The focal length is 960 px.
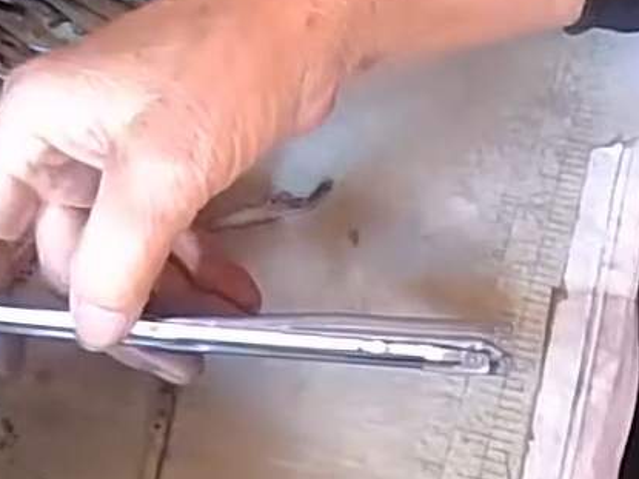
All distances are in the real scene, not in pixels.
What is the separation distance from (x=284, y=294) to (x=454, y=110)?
8.7 cm

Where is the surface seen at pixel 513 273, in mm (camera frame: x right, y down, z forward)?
(59, 10, 290)

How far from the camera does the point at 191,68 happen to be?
23.2 centimetres

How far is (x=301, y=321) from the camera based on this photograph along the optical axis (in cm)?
26.1

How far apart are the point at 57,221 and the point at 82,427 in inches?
2.47

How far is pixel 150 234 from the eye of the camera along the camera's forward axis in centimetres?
23.1

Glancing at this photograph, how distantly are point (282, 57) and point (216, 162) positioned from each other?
3.0cm

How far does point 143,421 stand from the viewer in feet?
0.914

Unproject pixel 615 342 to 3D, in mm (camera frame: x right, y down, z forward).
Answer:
(86, 30, 274)

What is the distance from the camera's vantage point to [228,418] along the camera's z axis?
0.276 m

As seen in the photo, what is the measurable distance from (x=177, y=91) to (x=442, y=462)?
12.4 cm

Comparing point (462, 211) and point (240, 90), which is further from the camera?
point (462, 211)

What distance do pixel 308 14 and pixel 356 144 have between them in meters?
0.081

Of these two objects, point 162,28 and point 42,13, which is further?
point 42,13

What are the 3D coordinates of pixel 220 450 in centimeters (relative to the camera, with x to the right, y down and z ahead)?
(-2.8, 6.0, 27.2)

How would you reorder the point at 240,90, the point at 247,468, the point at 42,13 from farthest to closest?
the point at 42,13, the point at 247,468, the point at 240,90

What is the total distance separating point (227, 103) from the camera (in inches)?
9.02

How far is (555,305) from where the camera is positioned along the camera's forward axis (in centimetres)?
28.3

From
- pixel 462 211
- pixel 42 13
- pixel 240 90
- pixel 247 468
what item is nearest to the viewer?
pixel 240 90

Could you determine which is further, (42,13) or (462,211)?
(42,13)

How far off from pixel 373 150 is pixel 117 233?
0.109 m

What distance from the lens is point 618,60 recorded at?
0.319m

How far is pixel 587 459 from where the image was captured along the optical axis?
10.21 inches
